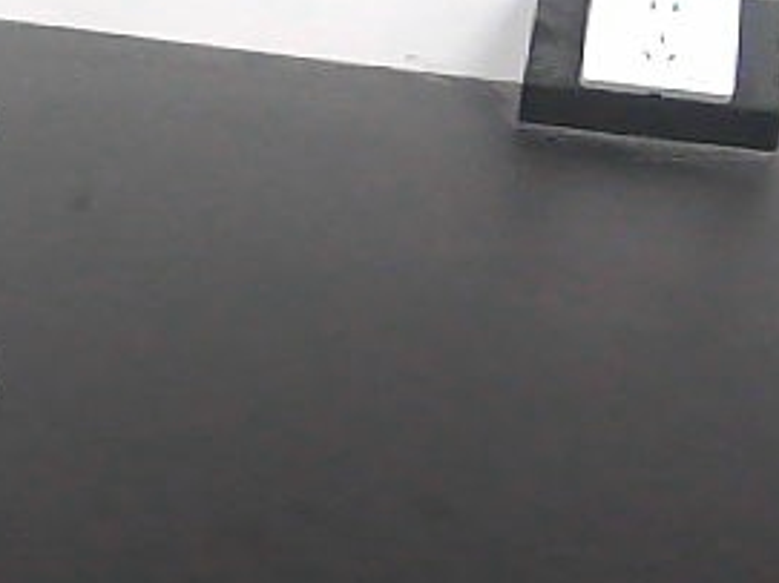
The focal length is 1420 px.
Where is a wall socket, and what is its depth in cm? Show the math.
Pixel: (659, 33)
Edge pixels: (587, 27), (736, 43)
Apparent size = sqrt((736 - 587)^2 + (43 - 27)^2) = 150 px
Real size ≈ 8.6 cm
Distance = focal length * real size / apparent size = 1420 * 8.6 / 150 = 81.4 cm
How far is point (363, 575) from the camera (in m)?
0.416
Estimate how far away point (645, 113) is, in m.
0.814
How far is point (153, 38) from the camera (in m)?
0.923
